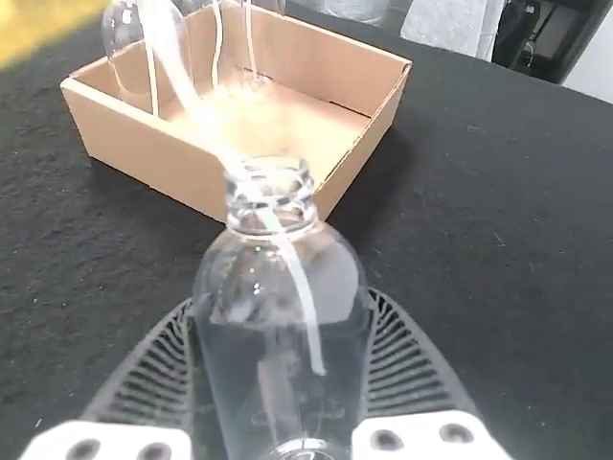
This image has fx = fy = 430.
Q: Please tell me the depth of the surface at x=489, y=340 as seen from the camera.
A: 0.217 meters.
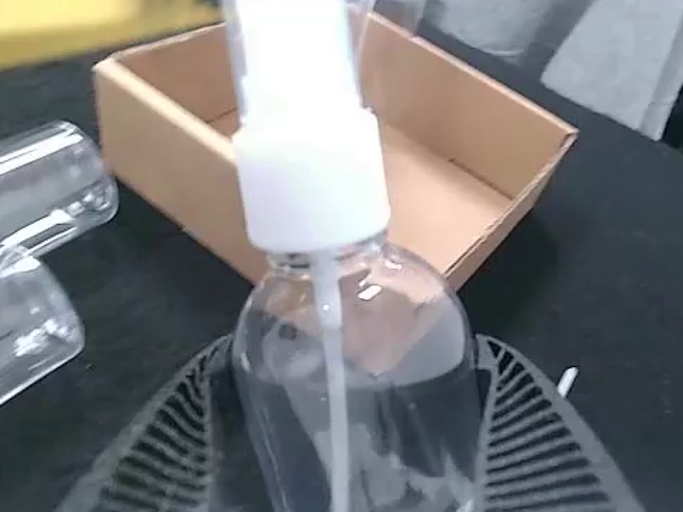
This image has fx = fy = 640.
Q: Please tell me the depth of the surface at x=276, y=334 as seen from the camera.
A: 0.107 meters.
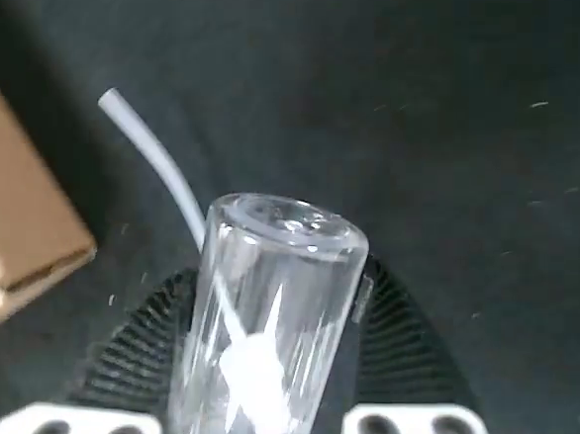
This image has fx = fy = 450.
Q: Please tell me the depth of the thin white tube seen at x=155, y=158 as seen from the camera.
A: 0.176 meters.
